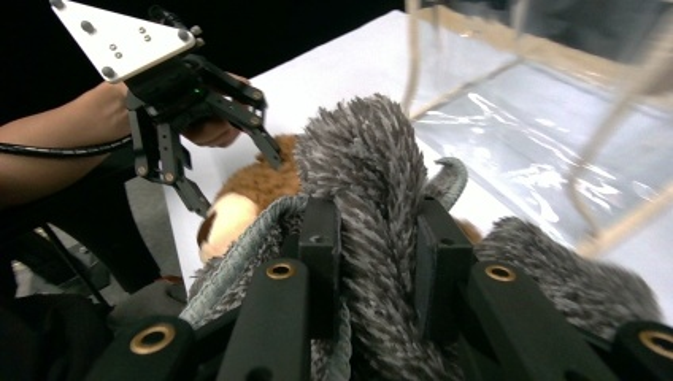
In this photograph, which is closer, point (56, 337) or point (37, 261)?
point (56, 337)

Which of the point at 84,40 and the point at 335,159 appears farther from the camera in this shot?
the point at 84,40

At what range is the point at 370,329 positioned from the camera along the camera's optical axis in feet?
0.259

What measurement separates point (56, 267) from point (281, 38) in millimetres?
1231

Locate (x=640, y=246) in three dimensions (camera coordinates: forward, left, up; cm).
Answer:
(26.2, -23.3, -4.3)

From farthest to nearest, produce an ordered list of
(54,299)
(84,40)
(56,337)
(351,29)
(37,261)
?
(37,261)
(351,29)
(54,299)
(56,337)
(84,40)

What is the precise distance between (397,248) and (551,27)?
0.493 m

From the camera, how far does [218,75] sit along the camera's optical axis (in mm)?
279

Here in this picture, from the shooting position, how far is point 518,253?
97mm

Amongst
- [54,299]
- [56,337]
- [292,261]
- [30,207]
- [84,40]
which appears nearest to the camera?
[292,261]

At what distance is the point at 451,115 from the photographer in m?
0.422

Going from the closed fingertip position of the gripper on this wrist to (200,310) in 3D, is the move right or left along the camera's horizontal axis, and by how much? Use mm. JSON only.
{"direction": "left", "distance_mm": 42}

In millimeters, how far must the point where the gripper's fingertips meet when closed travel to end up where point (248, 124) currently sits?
187

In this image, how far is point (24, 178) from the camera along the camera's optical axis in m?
0.382

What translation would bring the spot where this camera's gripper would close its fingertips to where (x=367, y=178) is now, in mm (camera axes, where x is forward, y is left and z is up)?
(-15, 0, 10)

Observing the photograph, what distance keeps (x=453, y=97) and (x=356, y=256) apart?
41.2 centimetres

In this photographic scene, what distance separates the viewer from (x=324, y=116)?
0.121 m

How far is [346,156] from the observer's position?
103 mm

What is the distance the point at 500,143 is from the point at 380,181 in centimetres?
32.2

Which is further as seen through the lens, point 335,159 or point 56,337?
point 56,337

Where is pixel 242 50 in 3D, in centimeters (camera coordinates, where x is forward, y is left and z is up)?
(66.7, 18.3, 27.2)

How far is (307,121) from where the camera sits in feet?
1.585

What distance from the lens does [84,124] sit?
366 mm

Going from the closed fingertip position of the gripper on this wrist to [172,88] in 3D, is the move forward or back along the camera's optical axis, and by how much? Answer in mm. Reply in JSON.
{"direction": "forward", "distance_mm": 149}

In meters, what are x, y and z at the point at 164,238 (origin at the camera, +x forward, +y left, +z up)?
(1.373, 0.687, -0.193)

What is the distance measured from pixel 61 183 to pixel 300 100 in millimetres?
325

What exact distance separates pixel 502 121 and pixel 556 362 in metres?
0.394
